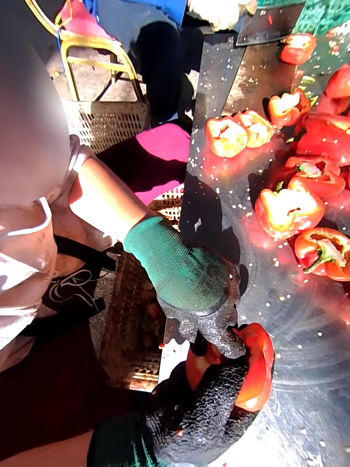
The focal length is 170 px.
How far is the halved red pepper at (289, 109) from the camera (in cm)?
42.3
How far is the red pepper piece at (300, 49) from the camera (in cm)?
51.5
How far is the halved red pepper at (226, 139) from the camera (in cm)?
41.3
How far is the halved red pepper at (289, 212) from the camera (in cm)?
32.7
